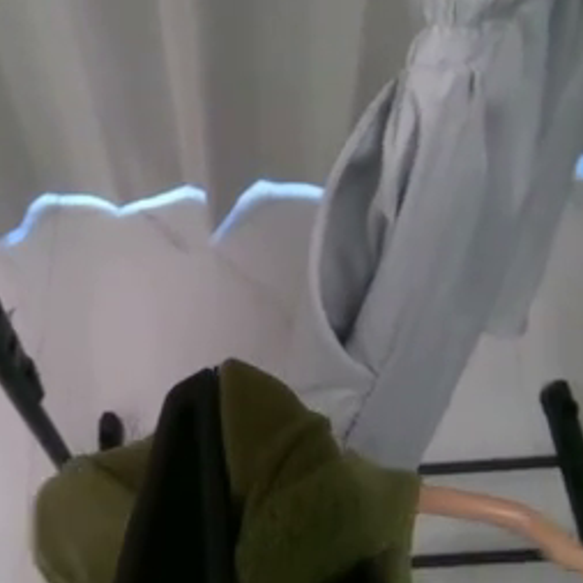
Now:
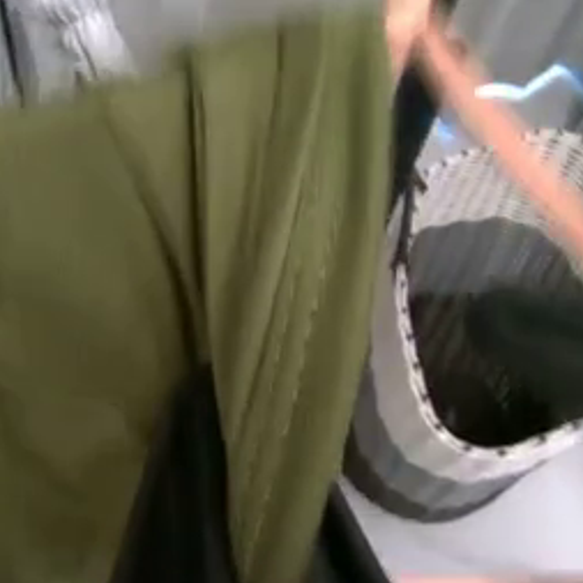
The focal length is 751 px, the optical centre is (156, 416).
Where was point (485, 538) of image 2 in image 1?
out of view
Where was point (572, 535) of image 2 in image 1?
out of view
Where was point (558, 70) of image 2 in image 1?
out of view
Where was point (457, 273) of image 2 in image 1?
out of view
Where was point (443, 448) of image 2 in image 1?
out of view
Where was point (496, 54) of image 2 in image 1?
out of view
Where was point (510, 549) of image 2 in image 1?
out of view
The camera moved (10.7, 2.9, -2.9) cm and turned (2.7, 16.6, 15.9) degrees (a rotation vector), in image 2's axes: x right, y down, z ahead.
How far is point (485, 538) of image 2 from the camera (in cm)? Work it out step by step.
In image 1: out of view, so can't triangulate
Depth ≈ 123.1 cm
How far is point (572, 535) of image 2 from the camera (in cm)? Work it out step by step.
In image 1: out of view, so can't triangulate
Depth ≈ 123.5 cm
